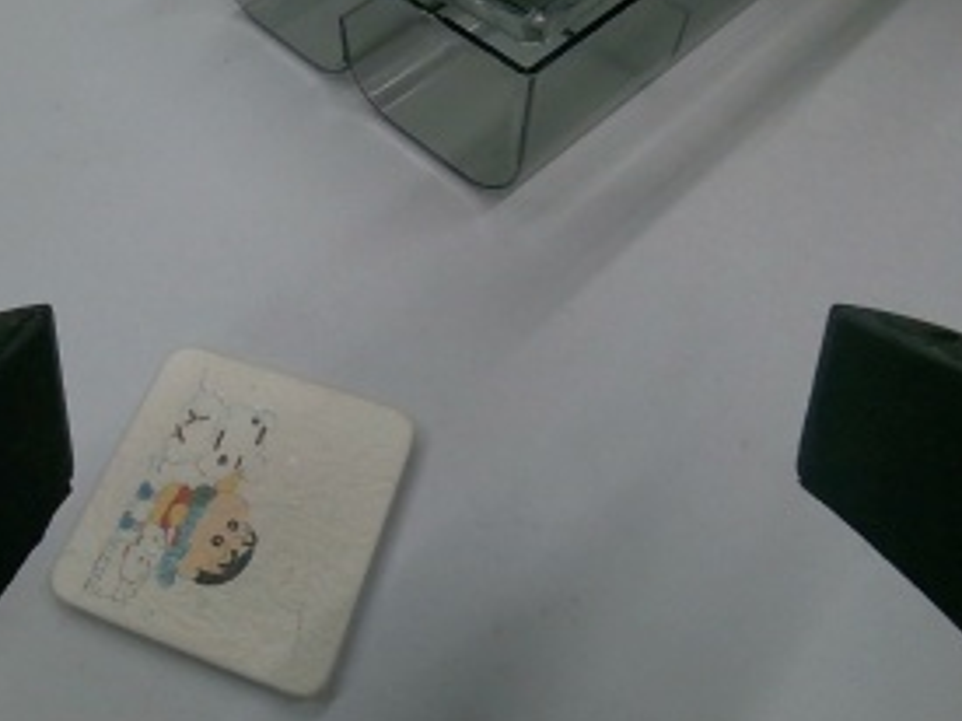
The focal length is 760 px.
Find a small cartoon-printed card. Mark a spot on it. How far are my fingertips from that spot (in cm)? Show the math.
Where the fingertips would meet: at (446, 335), depth ≈ 11.2 cm
Small cartoon-printed card: at (215, 558), depth ≈ 14.6 cm
Forward = object depth - fingertip depth = 14.6 - 11.2 = 3.4 cm
Right of the fingertips ≈ -4.1 cm
Down from the fingertips ≈ 4.4 cm
Total distance = √(forward² + right² + down²) = √(3.4² + (-4.1)² + 4.4²) = 6.9 cm
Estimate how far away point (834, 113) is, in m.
0.20
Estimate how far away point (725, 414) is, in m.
0.16
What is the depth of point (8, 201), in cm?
20.2
